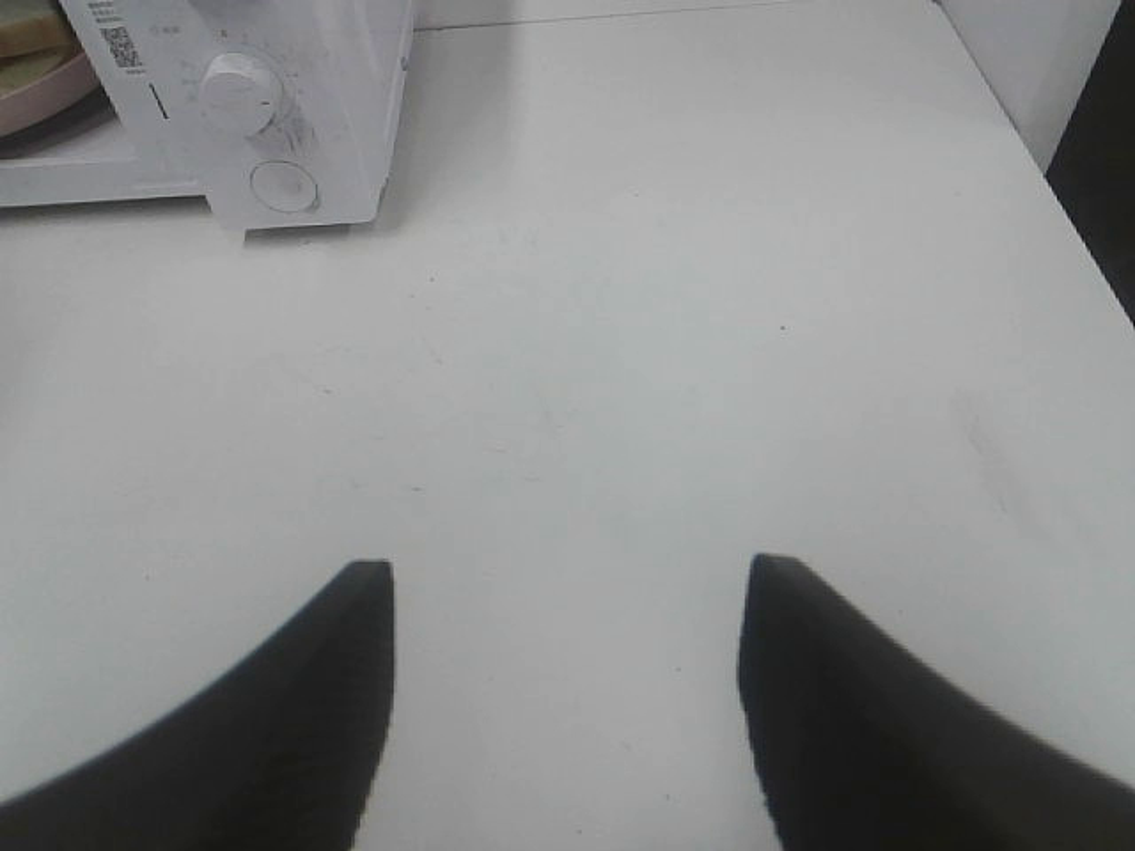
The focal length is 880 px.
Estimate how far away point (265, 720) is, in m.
0.078
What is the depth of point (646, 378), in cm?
45.9
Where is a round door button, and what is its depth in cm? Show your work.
Position in the image: (242, 93)
Endpoints: (228, 129), (252, 57)
Span in the image = √((252 − 228)² + (129 − 57)²) = 76 px
Physical span ≈ 3.8 cm
Depth = focal length × physical span / span in the image = 880 × 3.8 / 76 = 44.0 cm
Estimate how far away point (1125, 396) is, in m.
0.437
